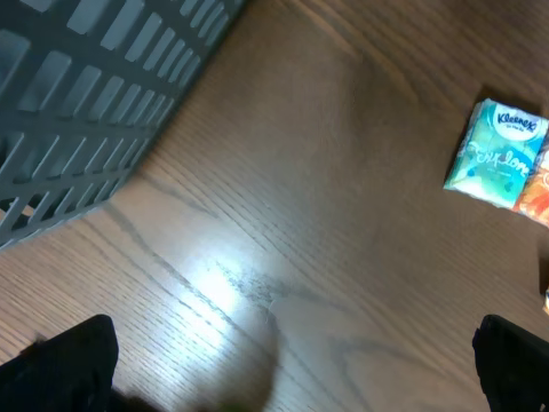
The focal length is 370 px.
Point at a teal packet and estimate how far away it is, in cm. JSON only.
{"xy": [507, 132], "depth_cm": 28.1}
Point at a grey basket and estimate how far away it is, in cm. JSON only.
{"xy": [58, 76], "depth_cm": 15.1}
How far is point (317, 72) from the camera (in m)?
0.31
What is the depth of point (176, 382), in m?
0.35
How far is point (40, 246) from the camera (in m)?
0.34
